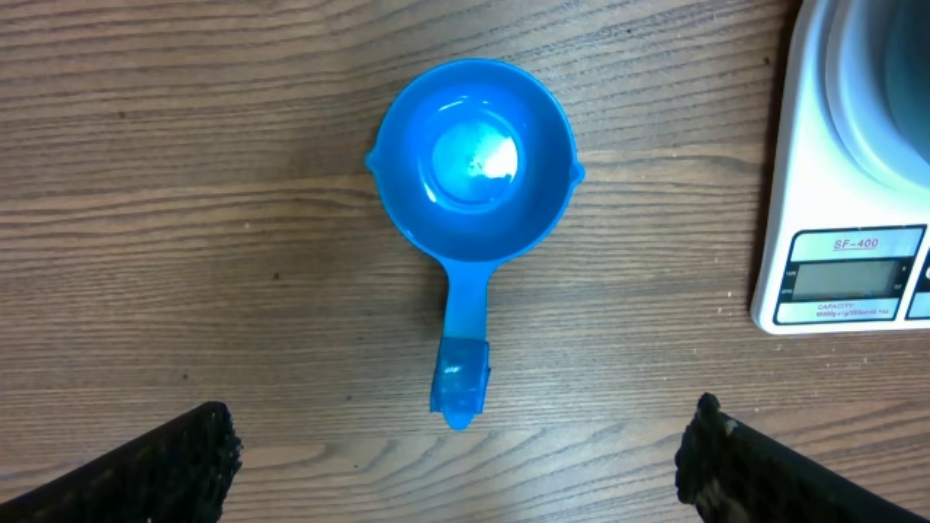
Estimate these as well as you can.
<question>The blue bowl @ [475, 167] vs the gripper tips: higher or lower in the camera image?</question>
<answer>Higher.</answer>
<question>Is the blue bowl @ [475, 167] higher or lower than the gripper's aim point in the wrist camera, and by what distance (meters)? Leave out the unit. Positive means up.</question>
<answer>0.008</answer>
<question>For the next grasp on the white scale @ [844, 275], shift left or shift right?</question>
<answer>right</answer>
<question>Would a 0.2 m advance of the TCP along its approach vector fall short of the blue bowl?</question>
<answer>No.</answer>
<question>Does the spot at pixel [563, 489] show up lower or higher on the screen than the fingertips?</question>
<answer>Lower.</answer>
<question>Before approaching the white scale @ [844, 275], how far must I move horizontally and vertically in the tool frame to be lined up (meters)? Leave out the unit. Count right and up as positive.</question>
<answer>(0.203, -0.043)</answer>
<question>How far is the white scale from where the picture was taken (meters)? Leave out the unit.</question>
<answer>0.249</answer>
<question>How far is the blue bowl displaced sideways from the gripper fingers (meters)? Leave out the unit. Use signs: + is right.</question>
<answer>0.006</answer>
